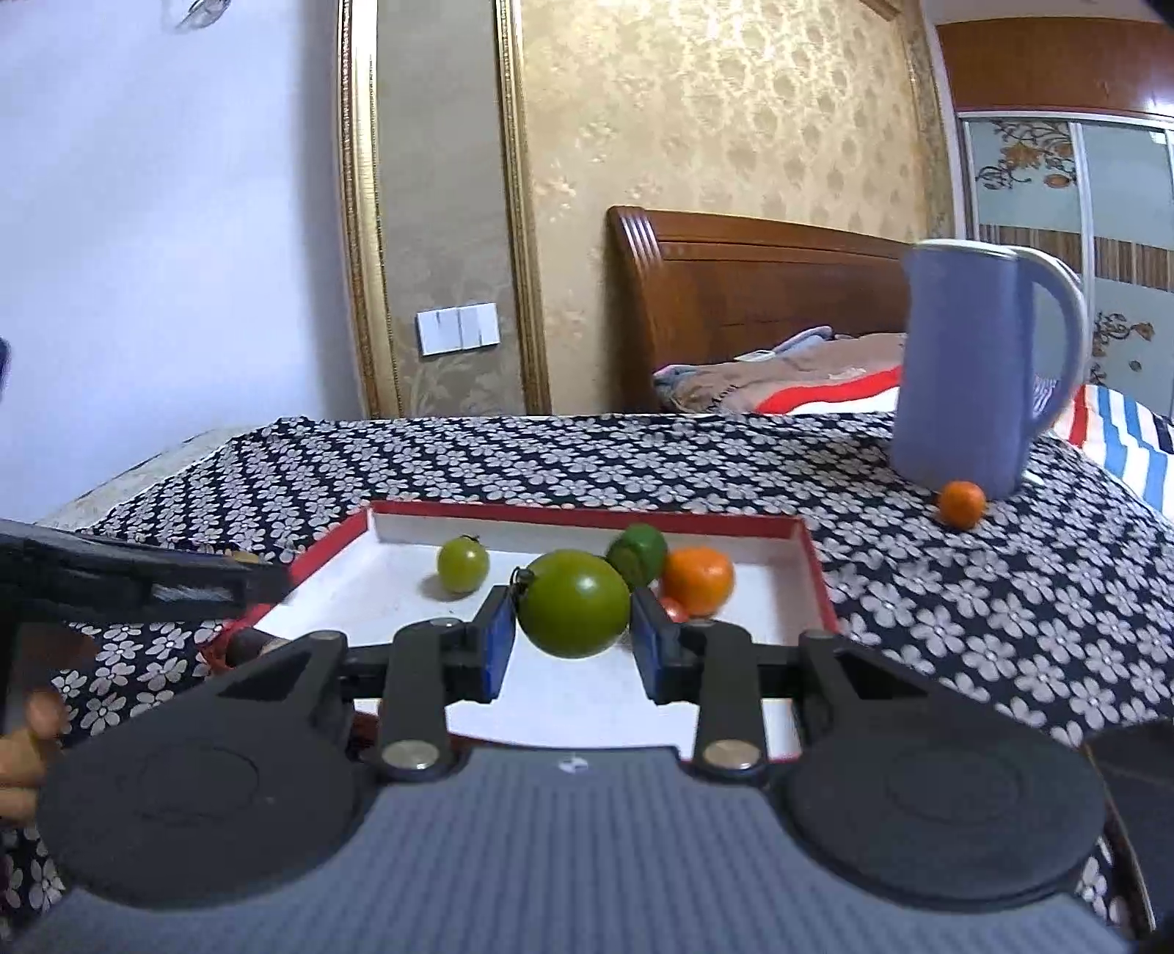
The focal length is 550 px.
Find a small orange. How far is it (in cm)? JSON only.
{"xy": [698, 574], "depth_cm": 29.0}
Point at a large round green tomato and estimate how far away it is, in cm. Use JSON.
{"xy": [572, 607], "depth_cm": 13.3}
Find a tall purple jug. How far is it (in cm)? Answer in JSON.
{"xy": [963, 422], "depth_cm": 40.0}
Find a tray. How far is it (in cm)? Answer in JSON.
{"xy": [365, 581], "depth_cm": 36.2}
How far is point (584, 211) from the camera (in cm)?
124.0
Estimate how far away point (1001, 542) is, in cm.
32.5
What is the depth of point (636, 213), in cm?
126.2
